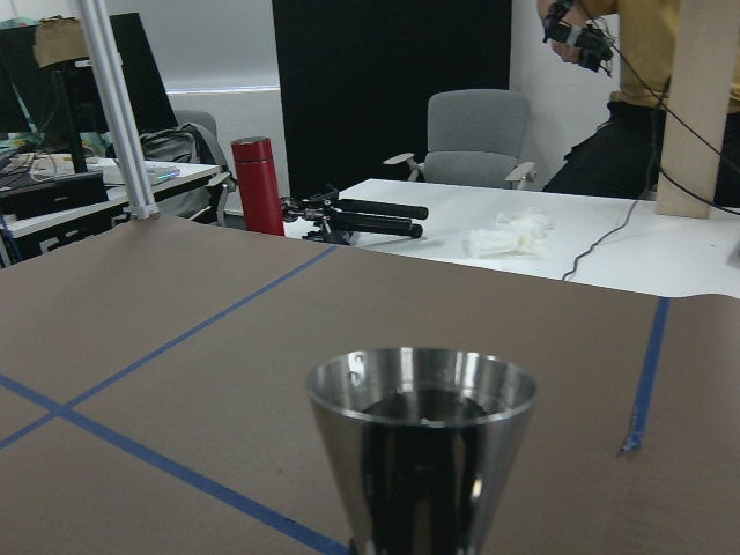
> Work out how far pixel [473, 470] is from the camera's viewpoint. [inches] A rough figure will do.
I'd estimate 7 in.
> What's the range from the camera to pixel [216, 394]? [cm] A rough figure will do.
Roughly 44 cm from the viewpoint.
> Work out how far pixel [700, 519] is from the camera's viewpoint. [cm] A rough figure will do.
It's 30 cm away.
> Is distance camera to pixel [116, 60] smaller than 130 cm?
yes
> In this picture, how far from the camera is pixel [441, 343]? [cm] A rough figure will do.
About 49 cm.
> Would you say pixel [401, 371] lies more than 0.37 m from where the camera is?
no
